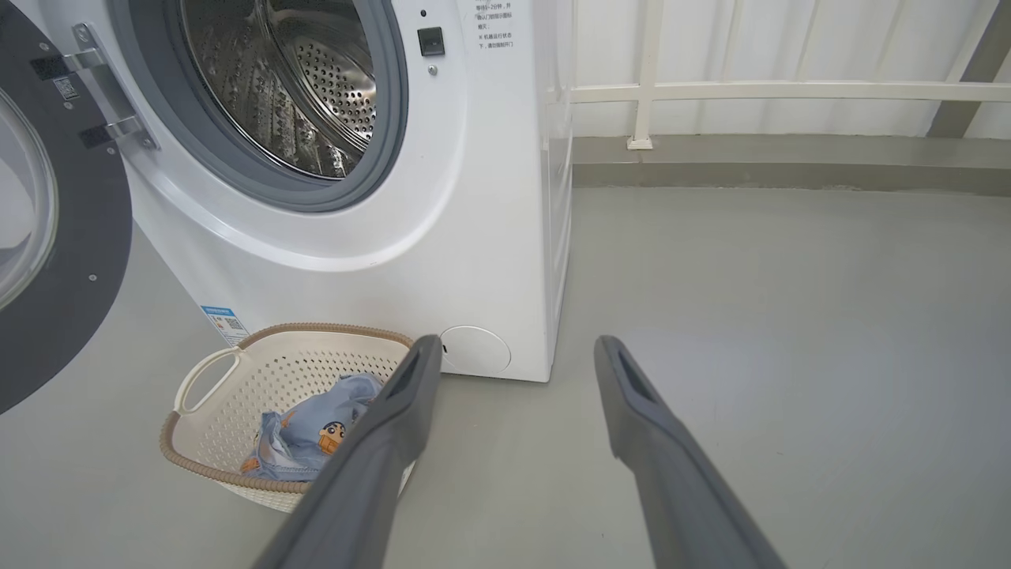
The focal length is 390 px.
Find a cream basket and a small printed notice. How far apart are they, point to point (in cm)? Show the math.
Cream basket: pixel (293, 358), depth ≈ 57.6 cm
Small printed notice: pixel (223, 317), depth ≈ 63.2 cm
Offset in the image plane ≈ 15.6 cm
Depth offset = 63.2 - 57.6 = 5.6 cm
Distance = √(offset in the image plane² + depth offset²) = √(15.6² + 5.6²) = 16.6 cm
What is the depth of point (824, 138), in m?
1.09
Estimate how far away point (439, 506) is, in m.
0.46
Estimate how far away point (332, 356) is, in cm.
57.5
